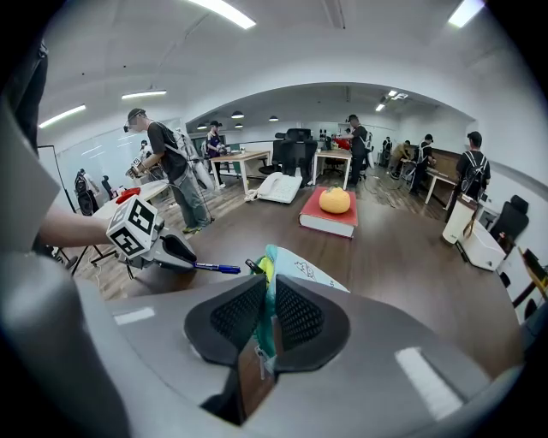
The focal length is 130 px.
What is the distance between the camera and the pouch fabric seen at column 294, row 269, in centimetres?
Approx. 12.6cm.
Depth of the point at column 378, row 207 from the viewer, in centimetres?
Approx. 49.9cm.
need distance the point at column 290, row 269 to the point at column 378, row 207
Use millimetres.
Approx. 607mm.
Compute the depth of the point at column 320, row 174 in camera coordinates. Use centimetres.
Approx. 361.3cm.
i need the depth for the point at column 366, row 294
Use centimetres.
Approx. 20.4cm.
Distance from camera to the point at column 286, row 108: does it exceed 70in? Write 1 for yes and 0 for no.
1
